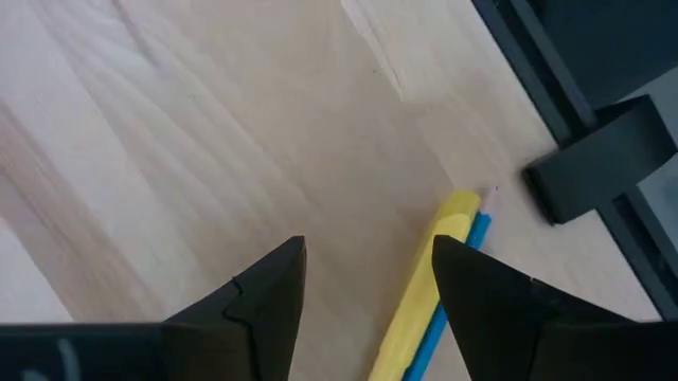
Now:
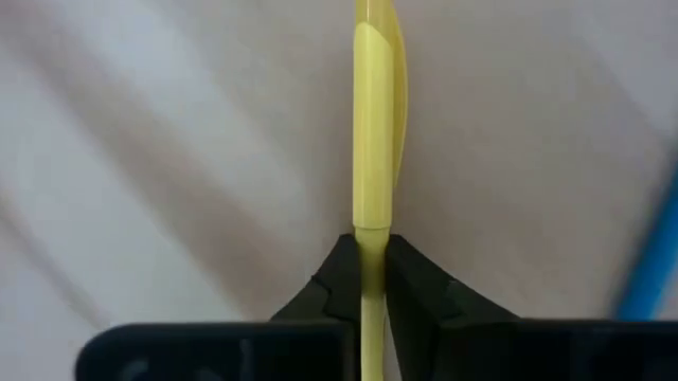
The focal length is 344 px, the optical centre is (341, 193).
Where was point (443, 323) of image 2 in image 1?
on the gripper
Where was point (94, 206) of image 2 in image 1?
out of view
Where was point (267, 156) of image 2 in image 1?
[142, 202]
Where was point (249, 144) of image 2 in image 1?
[126, 189]
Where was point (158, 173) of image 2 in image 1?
[26, 203]
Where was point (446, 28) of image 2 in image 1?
[317, 116]
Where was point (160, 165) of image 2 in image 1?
[30, 197]
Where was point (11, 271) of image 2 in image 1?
out of view
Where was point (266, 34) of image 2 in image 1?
[159, 94]
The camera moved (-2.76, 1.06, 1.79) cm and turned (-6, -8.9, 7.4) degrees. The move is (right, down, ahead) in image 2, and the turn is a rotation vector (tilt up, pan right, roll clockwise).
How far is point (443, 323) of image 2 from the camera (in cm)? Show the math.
Same point in image 1: it moves with the camera, so can't triangulate
Depth ≈ 5.7 cm
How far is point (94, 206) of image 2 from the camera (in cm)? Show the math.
Same point in image 1: out of view, so can't triangulate
Depth ≈ 12.3 cm
